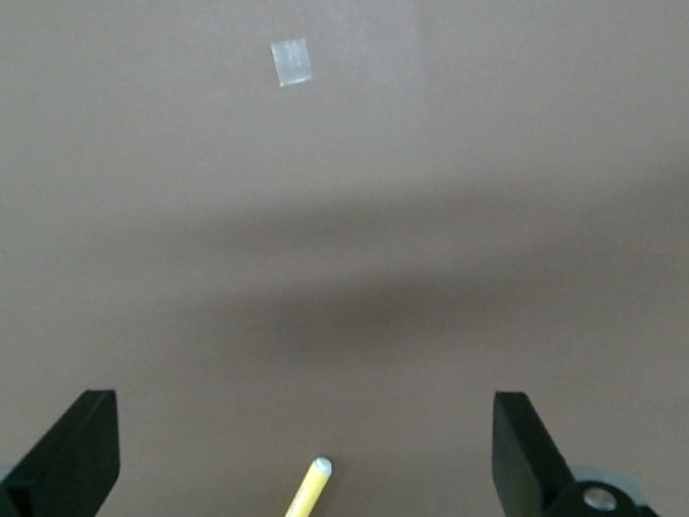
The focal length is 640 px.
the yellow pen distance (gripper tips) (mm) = 345
